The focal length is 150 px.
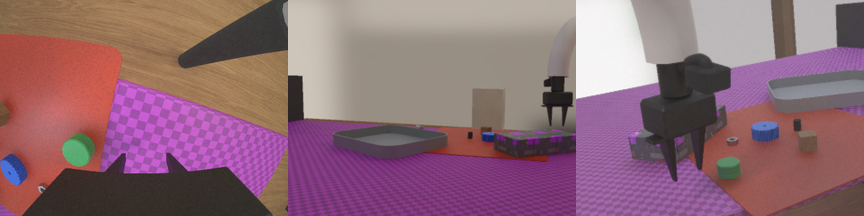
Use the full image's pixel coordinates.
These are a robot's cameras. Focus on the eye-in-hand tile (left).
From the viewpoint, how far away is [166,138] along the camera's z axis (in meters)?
0.177

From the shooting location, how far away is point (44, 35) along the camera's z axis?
0.776m

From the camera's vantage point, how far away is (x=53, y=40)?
5.98 inches

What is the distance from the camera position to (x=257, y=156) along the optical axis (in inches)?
7.26

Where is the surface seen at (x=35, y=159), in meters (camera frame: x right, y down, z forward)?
(-0.168, 0.081, 0.184)

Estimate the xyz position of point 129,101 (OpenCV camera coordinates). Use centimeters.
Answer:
(-1.6, -0.8, 16.9)

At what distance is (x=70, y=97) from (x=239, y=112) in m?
1.008

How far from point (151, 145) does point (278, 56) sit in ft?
4.165

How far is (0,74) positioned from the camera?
15.9 cm

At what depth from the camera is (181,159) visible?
0.183m

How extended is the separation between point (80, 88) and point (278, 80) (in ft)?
4.245

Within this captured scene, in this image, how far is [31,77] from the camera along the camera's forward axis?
0.161 meters

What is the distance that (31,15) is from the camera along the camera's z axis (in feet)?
2.433

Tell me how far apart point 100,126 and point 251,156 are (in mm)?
222

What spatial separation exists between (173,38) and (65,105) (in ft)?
2.563

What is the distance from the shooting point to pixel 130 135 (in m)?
0.176

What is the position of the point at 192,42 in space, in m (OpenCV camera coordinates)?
(0.284, -0.381, 0.790)

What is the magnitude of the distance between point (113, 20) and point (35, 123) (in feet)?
2.618
